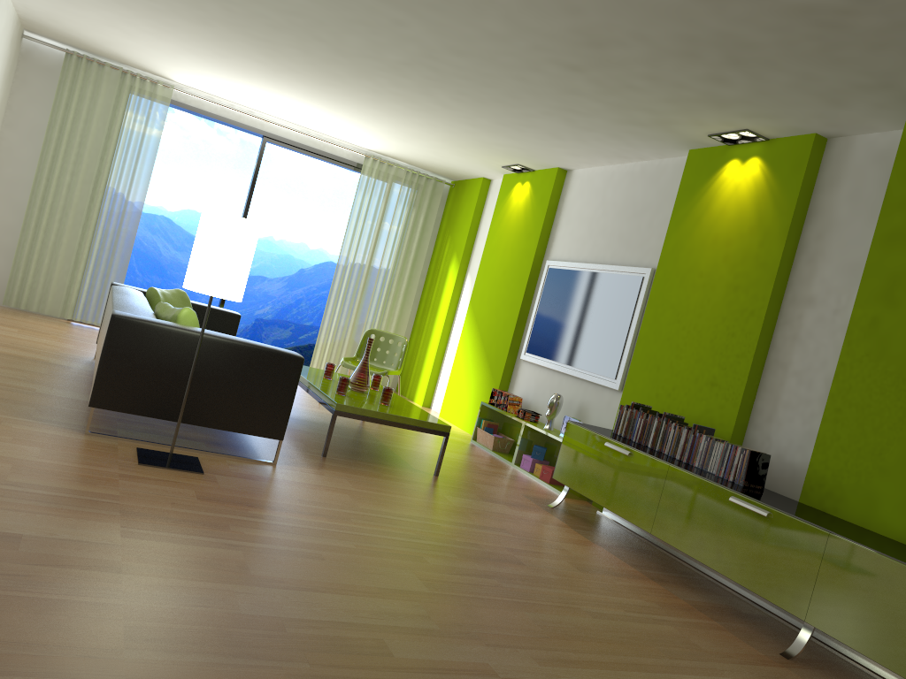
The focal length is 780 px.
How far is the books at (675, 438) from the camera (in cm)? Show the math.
Edges: (679, 424), (671, 459)
Real size ≈ 21.6 cm
Size in the image = sqrt((679 - 671)^2 + (459 - 424)^2) = 36 px
Depth = focal length * real size / size in the image = 780 * 21.6 / 36 = 468.0 cm
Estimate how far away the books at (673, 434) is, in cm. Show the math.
Edges: (674, 421), (666, 455)
Real size ≈ 21.1 cm
Size in the image = sqrt((674 - 666)^2 + (455 - 421)^2) = 35 px
Depth = focal length * real size / size in the image = 780 * 21.1 / 35 = 470.2 cm
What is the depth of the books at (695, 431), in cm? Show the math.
Edges: (699, 425), (690, 463)
Real size ≈ 23.2 cm
Size in the image = sqrt((699 - 690)^2 + (463 - 425)^2) = 39 px
Depth = focal length * real size / size in the image = 780 * 23.2 / 39 = 464.0 cm
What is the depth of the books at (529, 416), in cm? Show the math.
Edges: (516, 412), (539, 419)
Real size ≈ 20.0 cm
Size in the image = sqrt((539 - 516)^2 + (419 - 412)^2) = 24 px
Depth = focal length * real size / size in the image = 780 * 20.0 / 24 = 650.0 cm
